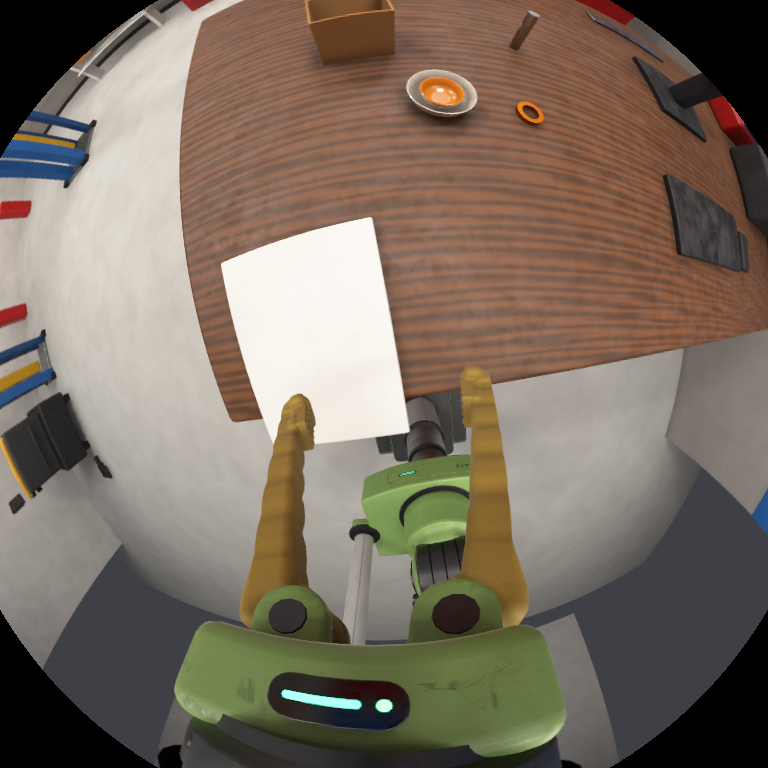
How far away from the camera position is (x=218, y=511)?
2.006m

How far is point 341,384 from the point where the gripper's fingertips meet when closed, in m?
0.296

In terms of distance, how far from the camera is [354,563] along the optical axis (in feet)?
1.841

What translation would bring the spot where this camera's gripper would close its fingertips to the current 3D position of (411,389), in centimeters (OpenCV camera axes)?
(4.8, 0.1, 29.9)

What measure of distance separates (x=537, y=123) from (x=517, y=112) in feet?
0.139

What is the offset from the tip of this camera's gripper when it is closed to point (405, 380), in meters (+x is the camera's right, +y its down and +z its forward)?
(0.037, -0.015, 0.294)

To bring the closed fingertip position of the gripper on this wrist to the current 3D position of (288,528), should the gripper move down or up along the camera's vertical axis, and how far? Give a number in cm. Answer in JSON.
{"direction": "down", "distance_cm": 3.5}

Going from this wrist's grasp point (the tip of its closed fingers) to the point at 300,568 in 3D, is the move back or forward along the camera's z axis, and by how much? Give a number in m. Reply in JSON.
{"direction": "back", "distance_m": 0.112}

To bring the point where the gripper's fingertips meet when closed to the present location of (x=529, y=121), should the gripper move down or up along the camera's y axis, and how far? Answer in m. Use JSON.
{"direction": "up", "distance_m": 0.491}

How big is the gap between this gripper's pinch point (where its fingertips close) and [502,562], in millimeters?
133

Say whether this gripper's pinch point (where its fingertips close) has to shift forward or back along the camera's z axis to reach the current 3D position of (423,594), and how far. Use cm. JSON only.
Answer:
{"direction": "back", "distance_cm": 13.0}

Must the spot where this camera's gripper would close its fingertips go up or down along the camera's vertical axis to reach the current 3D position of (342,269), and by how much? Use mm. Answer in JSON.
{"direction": "up", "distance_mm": 188}

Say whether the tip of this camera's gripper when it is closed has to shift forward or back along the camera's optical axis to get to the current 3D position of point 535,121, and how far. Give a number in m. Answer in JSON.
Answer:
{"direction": "forward", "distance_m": 0.092}

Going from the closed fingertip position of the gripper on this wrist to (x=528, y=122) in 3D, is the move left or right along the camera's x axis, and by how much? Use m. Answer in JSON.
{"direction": "right", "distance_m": 0.267}

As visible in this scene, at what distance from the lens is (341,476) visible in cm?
175.3

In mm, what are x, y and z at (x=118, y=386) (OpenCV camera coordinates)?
(-2414, 23, 1589)

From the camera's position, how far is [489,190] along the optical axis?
34.4 cm

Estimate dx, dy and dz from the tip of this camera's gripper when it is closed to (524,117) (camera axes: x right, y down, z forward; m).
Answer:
(0.256, -0.496, 0.092)
